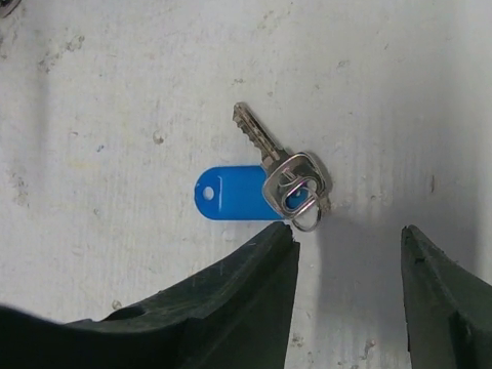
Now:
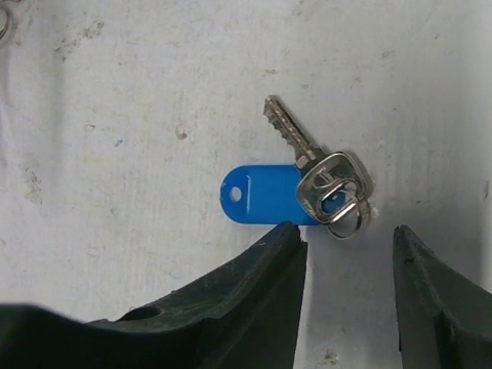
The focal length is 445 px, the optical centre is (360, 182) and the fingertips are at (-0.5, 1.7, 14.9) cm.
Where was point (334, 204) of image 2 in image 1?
[297, 200]
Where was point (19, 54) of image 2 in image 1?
[5, 67]
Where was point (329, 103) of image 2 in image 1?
[292, 108]
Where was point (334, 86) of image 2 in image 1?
[296, 93]
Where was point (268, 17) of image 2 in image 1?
[235, 31]
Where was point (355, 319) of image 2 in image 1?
[318, 305]
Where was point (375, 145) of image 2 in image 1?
[334, 146]
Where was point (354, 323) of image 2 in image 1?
[318, 308]
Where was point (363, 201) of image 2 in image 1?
[323, 197]
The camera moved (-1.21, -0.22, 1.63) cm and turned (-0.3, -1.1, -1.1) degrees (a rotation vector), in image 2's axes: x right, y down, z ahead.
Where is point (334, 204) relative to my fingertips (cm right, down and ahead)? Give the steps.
In image 1: (297, 200)
Lens distortion: small
With the camera's turn undone = (297, 200) rotated by (0.3, 1.1, 1.1) degrees = (305, 196)
Disparity in x = 305 - 334 = -29 px
Pixels from centre = 305 - 360 = -55 px
Depth = (focal length × move right - pixels from centre × move ahead) / disparity = (445 × (-1.21) - (-55) × 1.63) / (-29) = (-538.45 - (-89.65)) / (-29) = -448.8 / (-29) = 15.5 cm
Right of the camera = (x - centre x) × depth / focal length = (334 - 360) × 15.5 / 445 = -0.9 cm
Down from the camera = (y - centre y) × depth / focal length = (204 - 182) × 15.5 / 445 = 0.8 cm
From the fingertips = (right, down, depth) - fingertips = (-0.9, 0.8, 15.5) - (-0.5, 1.7, 14.9) = (-0.4, -0.9, 0.6) cm
Between the fingers? maybe
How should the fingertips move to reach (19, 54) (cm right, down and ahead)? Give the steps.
In image 1: (5, 67)
Lens distortion: small
With the camera's turn undone = (5, 67) rotated by (0.3, 1.1, 1.1) degrees = (21, 60)
Disparity in y = 60 - 54 = 6 px, too small to triangulate
Depth ≈ 20.1 cm
Right of the camera ≈ -15.6 cm
Down from the camera ≈ -5.9 cm
From the fingertips = (right, down, depth) - fingertips = (-15.6, -5.9, 20.1) - (-0.5, 1.7, 14.9) = (-15.1, -7.6, 5.2) cm
Between the fingers? no
